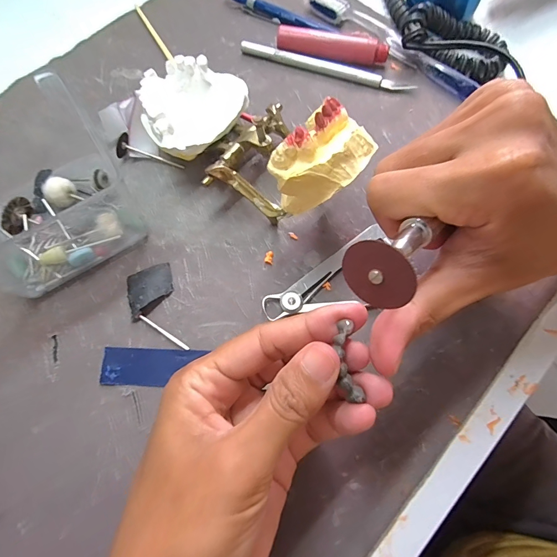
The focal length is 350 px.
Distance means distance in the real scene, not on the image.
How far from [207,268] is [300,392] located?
116 millimetres

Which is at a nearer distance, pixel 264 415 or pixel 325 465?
pixel 264 415

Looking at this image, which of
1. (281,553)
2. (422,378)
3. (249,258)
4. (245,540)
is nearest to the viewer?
(245,540)

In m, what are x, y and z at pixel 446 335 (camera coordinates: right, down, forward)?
(0.099, 0.034, 0.208)

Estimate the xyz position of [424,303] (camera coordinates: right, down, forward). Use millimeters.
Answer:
(59, 10, 142)

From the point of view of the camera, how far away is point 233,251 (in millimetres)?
228

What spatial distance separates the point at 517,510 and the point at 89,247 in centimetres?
46.8

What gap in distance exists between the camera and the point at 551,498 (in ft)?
1.19

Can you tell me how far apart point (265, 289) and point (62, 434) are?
0.14 meters

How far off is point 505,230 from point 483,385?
111 millimetres

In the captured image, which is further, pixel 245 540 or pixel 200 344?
pixel 200 344

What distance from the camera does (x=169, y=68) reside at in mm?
235

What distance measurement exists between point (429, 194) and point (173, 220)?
165 mm

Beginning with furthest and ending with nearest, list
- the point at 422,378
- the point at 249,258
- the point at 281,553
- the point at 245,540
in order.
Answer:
the point at 249,258
the point at 422,378
the point at 281,553
the point at 245,540

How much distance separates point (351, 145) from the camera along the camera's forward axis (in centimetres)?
16.4

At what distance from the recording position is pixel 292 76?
28.1 cm

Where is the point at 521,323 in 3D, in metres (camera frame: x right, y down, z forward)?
(0.146, 0.027, 0.212)

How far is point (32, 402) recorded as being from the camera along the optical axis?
19.6 centimetres

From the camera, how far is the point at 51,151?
244mm

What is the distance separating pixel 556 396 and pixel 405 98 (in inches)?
42.81

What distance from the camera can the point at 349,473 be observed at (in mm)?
184

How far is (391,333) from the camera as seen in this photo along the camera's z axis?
0.448 feet

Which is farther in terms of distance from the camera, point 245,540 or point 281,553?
point 281,553
